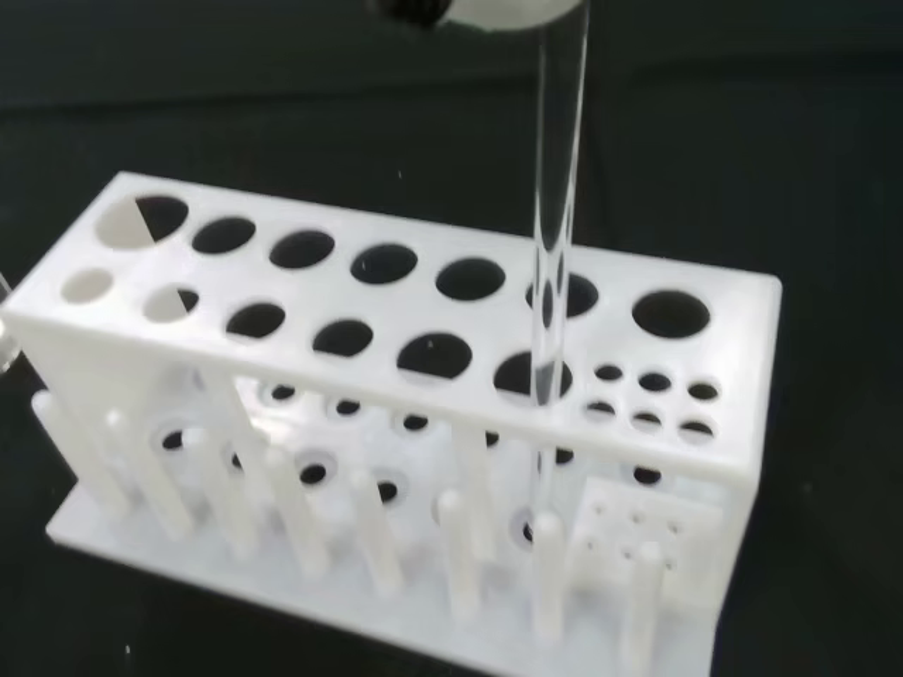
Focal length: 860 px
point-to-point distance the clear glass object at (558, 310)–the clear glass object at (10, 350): 28 cm
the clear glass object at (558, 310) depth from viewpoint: 20 cm
